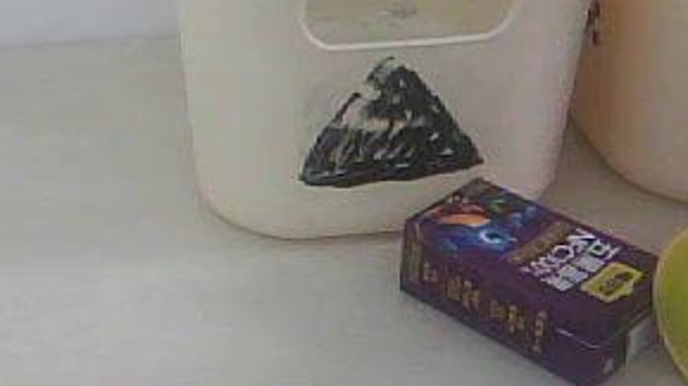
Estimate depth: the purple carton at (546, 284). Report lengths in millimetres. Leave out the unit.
399
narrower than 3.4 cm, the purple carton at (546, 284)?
no
